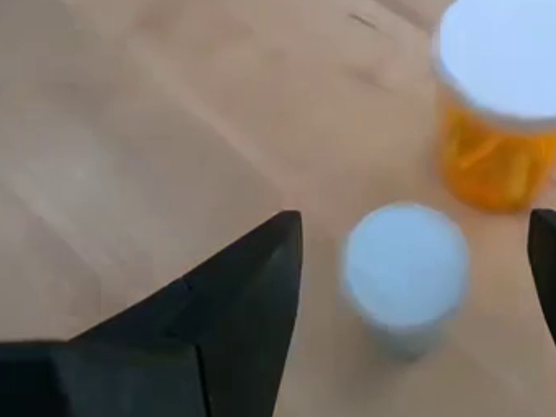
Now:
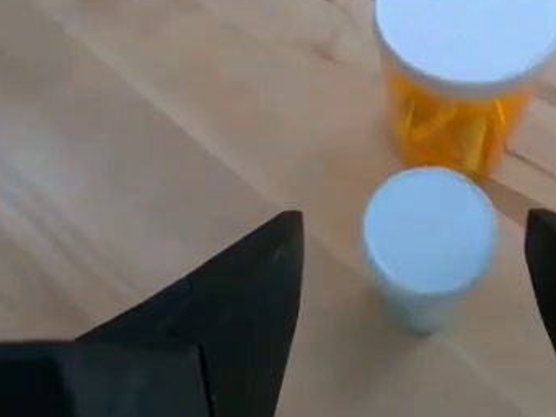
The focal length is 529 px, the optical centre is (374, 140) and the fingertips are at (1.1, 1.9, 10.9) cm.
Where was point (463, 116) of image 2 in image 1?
[509, 148]
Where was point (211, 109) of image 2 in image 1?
[261, 130]
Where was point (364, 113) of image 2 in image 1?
[410, 135]
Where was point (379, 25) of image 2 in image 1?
[441, 60]
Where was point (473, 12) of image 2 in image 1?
[528, 50]
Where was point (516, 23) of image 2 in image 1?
out of view
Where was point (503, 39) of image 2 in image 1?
[555, 77]
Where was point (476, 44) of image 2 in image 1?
[530, 81]
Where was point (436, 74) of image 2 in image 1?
[488, 106]
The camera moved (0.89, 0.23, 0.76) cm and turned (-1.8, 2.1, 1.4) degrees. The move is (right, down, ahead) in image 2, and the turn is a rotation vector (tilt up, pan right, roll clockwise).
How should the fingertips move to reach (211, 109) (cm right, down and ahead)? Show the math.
Match in image 1: (261, 130)
Lens distortion: small
Corrected for the turn = (261, 130) rotated by (1.8, -2.1, -1.4) degrees = (240, 116)
Shift in x = 240 − 211 = 29 px
Pixels from centre = 240 − 374 = -134 px
Depth = (focal length × move right − pixels from centre × move ahead) / shift = (529 × 0.89 − (-134) × 0.76) / 29 = (470.81 − (-101.84)) / 29 = 572.65 / 29 = 19.7 cm
Right of the camera = (x − centre x) × depth / focal length = (211 − 374) × 19.7 / 529 = -6.1 cm
Down from the camera = (y − centre y) × depth / focal length = (109 − 140) × 19.7 / 529 = -1.2 cm
From the fingertips = (right, down, depth) − fingertips = (-6.1, -1.2, 19.7) − (1.1, 1.9, 10.9) = (-7.2, -3.1, 8.8) cm
Between the fingers? no
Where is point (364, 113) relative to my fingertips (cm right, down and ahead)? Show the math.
Match in image 1: (410, 135)
Lens distortion: small
Corrected for the turn = (410, 135) rotated by (1.8, -2.1, -1.4) degrees = (390, 118)
Shift in x = 390 − 364 = 26 px
Pixels from centre = 390 − 374 = 16 px
Depth = (focal length × move right − pixels from centre × move ahead) / shift = (529 × 0.89 − 16 × 0.76) / 26 = (470.81 − 12.16) / 26 = 458.65 / 26 = 17.6 cm
Right of the camera = (x − centre x) × depth / focal length = (364 − 374) × 17.6 / 529 = -0.3 cm
Down from the camera = (y − centre y) × depth / focal length = (113 − 140) × 17.6 / 529 = -0.9 cm
From the fingertips = (right, down, depth) − fingertips = (-0.3, -0.9, 17.6) − (1.1, 1.9, 10.9) = (-1.4, -2.8, 6.7) cm
Between the fingers? no
